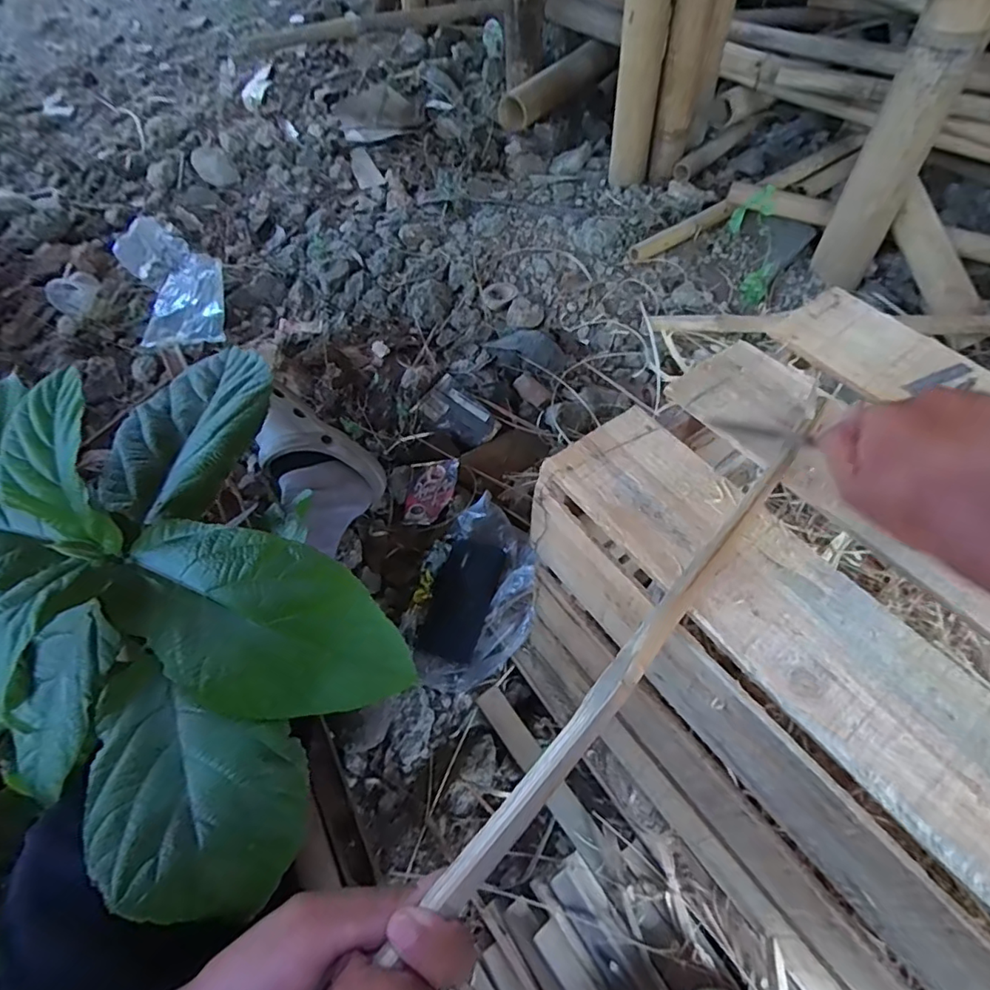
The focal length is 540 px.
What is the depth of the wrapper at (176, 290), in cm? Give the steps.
Opposite edges: (153, 217), (153, 349)
Actual size ≈ 26.4 cm
Size in the image = 349 - 217 = 132 px
Depth = focal length * actual size / size in the image = 540 * 26.4 / 132 = 108.0 cm
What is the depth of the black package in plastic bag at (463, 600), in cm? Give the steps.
Opposite edges: (486, 494), (455, 693)
Actual size ≈ 27.2 cm
Size in the image = sqrt((486 - 455)^2 + (693 - 494)^2) = 201 px
Depth = focal length * actual size / size in the image = 540 * 27.2 / 201 = 73.1 cm
